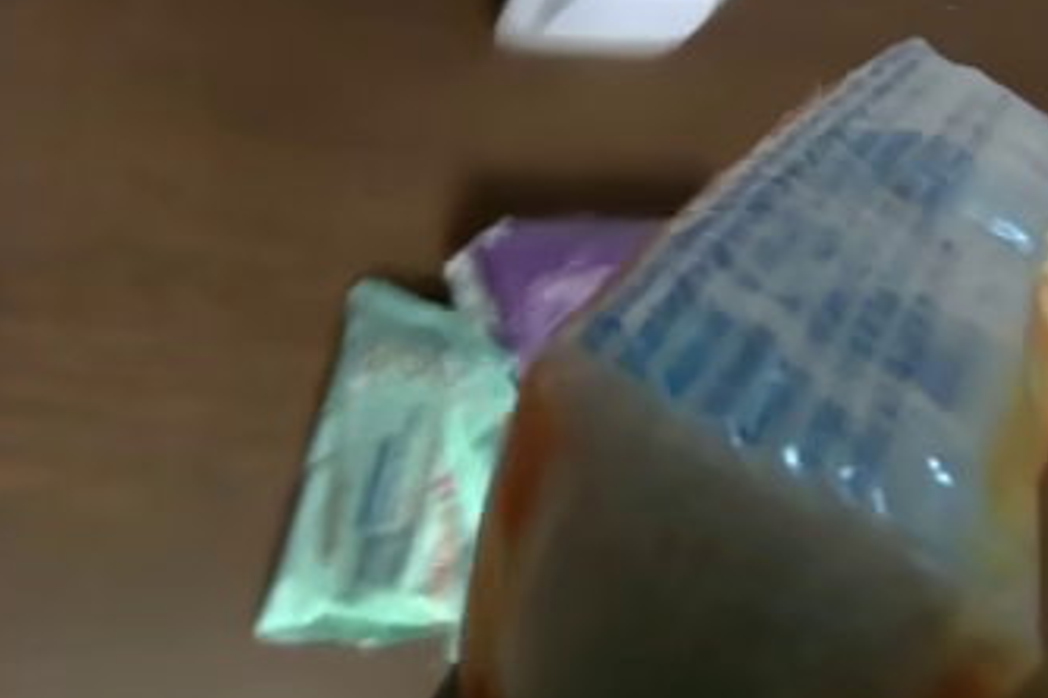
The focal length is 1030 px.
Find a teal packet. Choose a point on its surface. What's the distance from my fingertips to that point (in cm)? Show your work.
Where the fingertips would meet: at (616, 635), depth ~ 9.5 cm
Teal packet: at (420, 394), depth ~ 35.6 cm
Forward = object depth - fingertip depth = 35.6 - 9.5 = 26.1 cm
Right of the fingertips ~ -7.1 cm
Down from the fingertips ~ 0.8 cm
Distance = sqrt(forward**2 + right**2 + down**2) = sqrt(26.1**2 + (-7.1)**2 + 0.8**2) = 27.1 cm
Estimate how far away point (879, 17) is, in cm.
51.8
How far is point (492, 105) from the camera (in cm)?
42.7
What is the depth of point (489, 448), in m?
0.359
